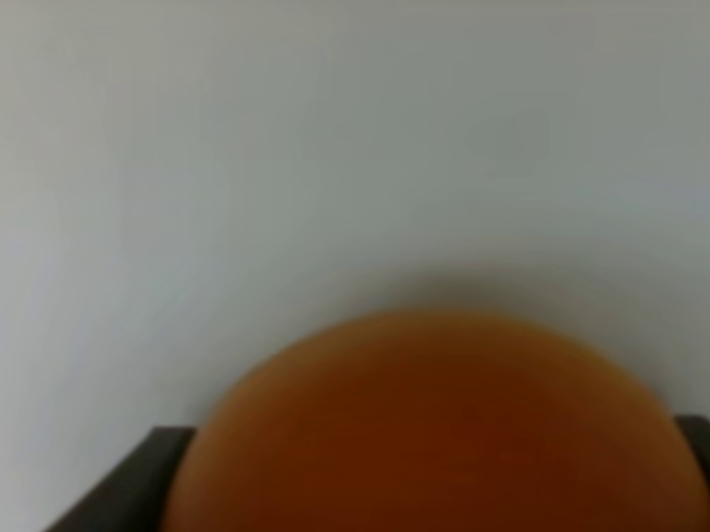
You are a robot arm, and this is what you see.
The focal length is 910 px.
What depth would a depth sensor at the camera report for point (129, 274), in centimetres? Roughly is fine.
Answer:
13 centimeters.
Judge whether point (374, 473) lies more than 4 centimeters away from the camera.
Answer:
Yes.
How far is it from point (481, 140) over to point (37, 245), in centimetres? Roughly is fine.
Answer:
7 centimeters.
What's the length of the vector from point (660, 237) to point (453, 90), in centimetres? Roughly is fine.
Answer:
4 centimeters.
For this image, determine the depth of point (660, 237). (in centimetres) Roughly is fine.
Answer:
13 centimeters.
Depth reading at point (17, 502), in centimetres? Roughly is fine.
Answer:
14 centimeters.
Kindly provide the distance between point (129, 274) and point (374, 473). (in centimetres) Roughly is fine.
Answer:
6 centimeters.
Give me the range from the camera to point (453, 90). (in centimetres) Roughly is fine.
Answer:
13 centimeters.
